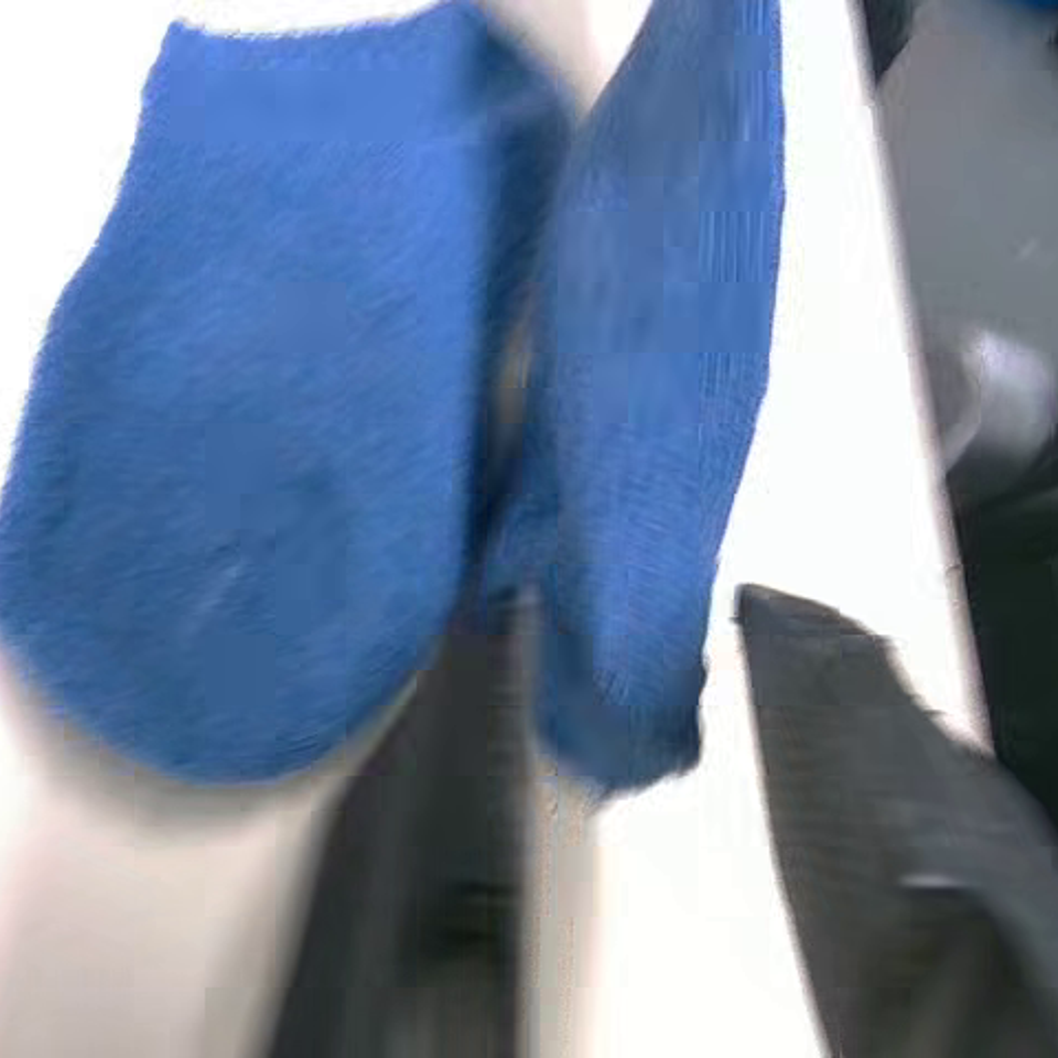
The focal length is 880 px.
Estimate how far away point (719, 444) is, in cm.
8.9
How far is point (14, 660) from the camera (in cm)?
11.3
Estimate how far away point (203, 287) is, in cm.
13.9
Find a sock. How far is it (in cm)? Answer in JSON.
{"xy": [221, 571], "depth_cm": 11.8}
